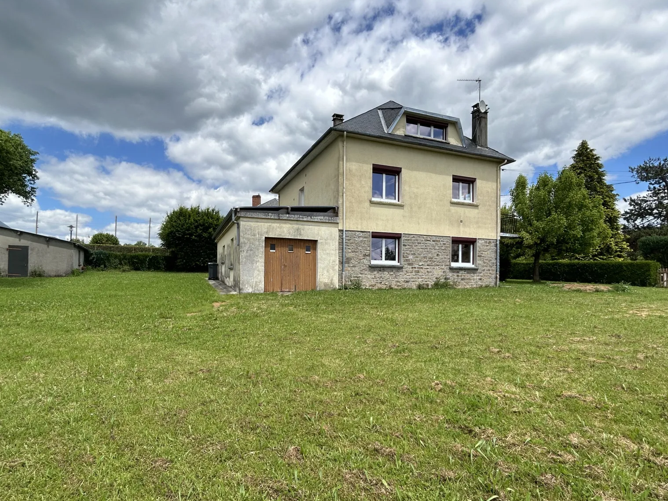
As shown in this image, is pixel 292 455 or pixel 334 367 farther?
pixel 334 367

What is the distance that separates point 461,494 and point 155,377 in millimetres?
3643

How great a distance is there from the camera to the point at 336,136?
15.3 m

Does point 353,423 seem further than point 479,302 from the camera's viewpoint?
No

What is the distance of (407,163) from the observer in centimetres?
1642

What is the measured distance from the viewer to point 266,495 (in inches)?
86.2

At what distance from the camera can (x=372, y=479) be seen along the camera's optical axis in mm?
2383

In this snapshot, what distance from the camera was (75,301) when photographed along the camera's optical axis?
10386 mm

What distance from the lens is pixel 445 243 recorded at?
1710 centimetres

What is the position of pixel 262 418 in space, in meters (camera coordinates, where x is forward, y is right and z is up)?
(3.25, -0.65, -1.54)

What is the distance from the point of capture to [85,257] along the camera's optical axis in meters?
32.3

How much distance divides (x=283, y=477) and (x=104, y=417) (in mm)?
1925

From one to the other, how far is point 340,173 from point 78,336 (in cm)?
1099

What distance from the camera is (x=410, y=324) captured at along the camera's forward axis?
25.3 ft

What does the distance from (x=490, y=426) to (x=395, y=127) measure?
1545cm

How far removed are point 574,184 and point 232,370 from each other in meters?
22.6

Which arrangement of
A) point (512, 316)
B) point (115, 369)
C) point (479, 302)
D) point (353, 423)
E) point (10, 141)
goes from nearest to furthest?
1. point (353, 423)
2. point (115, 369)
3. point (512, 316)
4. point (479, 302)
5. point (10, 141)

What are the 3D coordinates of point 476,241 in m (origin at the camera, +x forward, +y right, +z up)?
(17.97, 6.80, 0.36)

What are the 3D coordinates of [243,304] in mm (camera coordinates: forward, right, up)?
(10601, -2633, -1588)

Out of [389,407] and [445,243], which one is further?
[445,243]

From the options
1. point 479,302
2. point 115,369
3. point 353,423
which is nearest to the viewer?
point 353,423

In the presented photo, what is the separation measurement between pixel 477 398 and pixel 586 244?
2115cm

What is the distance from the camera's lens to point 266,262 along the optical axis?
13593 millimetres
